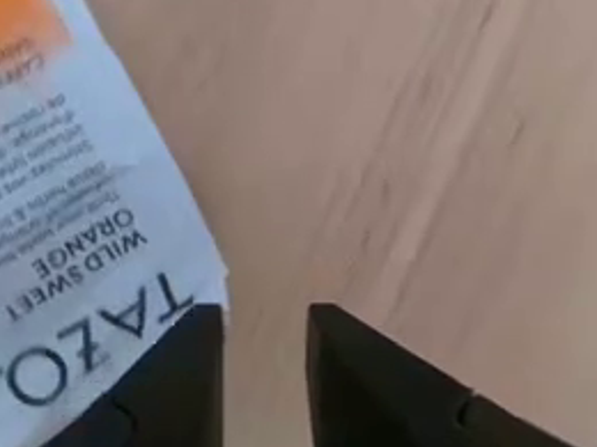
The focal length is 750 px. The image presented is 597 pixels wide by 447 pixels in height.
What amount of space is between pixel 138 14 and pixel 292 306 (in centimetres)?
6.0

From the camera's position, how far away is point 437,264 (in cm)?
15.1

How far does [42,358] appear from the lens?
0.123 meters

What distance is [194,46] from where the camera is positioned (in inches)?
5.10

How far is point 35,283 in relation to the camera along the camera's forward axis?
0.121 m

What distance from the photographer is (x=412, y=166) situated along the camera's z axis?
14.6 centimetres

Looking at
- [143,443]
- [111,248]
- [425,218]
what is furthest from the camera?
[425,218]

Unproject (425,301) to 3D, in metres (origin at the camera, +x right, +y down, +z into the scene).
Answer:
(0.024, 0.015, 0.151)

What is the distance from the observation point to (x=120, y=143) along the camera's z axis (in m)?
0.125

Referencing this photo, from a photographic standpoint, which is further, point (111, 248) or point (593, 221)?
point (593, 221)

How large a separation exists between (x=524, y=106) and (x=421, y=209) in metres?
0.030

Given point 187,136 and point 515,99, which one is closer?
point 187,136

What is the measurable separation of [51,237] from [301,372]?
5.4cm

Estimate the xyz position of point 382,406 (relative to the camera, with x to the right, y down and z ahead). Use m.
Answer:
(0.008, 0.018, 0.074)

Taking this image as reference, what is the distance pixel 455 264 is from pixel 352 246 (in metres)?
0.022

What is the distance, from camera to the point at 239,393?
13.9 cm

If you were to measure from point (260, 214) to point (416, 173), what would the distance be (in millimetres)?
32

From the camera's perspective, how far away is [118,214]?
0.411 feet

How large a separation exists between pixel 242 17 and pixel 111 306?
0.056 metres

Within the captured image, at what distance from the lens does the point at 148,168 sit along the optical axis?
0.127 m

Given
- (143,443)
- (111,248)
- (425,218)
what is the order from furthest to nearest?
(425,218) → (111,248) → (143,443)

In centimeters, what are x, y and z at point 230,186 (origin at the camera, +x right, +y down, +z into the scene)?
(-1.3, -0.7, 13.5)

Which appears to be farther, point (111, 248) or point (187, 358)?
point (111, 248)
